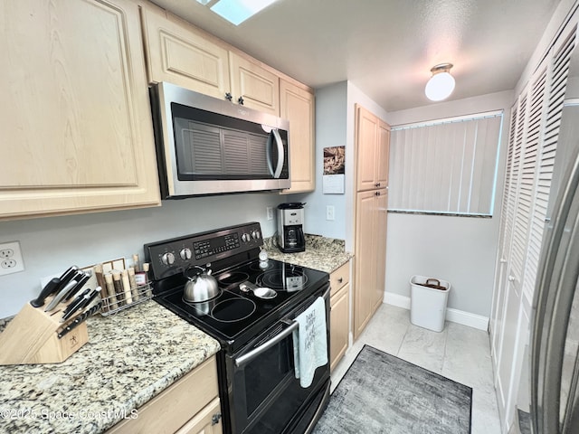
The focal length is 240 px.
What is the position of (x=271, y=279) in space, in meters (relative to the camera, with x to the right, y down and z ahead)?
(-0.11, 0.38, 1.45)

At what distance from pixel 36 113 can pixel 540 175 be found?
76.7 inches

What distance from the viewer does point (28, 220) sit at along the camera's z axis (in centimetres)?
97

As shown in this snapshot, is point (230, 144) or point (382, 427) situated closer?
point (230, 144)

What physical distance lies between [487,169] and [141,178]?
2.71 m

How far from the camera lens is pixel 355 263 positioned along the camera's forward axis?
1998 millimetres

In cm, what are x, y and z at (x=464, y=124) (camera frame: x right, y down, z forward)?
(163, -86, 224)

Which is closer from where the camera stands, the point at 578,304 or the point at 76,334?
the point at 578,304

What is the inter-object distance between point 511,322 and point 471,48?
62.0 inches

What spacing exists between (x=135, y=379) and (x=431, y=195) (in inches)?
106

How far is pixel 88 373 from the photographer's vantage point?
2.41 ft

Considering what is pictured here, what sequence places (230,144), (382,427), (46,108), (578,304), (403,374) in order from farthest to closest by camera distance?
(403,374), (382,427), (230,144), (46,108), (578,304)

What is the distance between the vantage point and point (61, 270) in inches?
41.8

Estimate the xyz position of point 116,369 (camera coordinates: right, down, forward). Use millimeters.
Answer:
(-540, 475, 752)

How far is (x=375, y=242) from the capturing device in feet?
7.97

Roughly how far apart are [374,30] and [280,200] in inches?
53.1

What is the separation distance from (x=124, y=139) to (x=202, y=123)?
1.06 feet

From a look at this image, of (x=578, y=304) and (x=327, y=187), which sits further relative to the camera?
(x=327, y=187)

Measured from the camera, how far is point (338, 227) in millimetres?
1967

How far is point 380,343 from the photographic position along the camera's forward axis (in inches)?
87.7

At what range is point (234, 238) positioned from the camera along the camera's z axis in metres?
1.66

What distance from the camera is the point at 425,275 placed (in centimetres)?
261

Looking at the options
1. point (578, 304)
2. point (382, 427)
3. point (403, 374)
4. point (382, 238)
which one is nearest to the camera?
point (578, 304)
